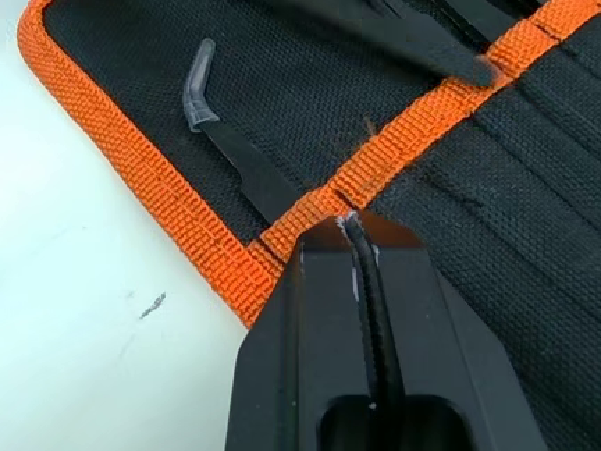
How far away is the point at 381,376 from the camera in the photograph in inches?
2.51

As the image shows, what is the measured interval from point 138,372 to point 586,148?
9.9 centimetres

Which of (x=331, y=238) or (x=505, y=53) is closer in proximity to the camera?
(x=331, y=238)

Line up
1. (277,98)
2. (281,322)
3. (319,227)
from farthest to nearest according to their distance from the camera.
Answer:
1. (277,98)
2. (319,227)
3. (281,322)

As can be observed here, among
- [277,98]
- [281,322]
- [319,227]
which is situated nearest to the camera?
[281,322]

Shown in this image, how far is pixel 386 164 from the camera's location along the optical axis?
0.364 ft

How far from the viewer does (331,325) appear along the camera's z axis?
6.6cm

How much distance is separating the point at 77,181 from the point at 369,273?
7.4 cm

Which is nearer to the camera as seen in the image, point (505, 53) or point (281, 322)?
point (281, 322)

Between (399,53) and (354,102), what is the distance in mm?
16

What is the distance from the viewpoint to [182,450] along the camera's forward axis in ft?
0.32

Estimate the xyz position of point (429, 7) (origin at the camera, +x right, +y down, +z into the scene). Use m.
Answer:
(0.032, -0.053, 0.131)

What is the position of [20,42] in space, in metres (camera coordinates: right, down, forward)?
(-0.070, -0.045, 0.131)

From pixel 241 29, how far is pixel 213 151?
0.04 m

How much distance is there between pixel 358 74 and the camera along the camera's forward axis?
12.3 centimetres

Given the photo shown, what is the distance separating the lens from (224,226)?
0.362 ft

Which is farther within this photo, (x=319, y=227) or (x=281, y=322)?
(x=319, y=227)

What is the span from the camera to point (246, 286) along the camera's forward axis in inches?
4.13

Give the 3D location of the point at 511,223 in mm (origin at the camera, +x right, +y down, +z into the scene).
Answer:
(40, 0, 103)

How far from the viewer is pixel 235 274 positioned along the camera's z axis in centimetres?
10.6

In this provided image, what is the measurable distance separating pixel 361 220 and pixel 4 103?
92 millimetres

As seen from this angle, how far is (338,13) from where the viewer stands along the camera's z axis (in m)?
0.13

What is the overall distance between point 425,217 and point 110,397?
0.07 meters
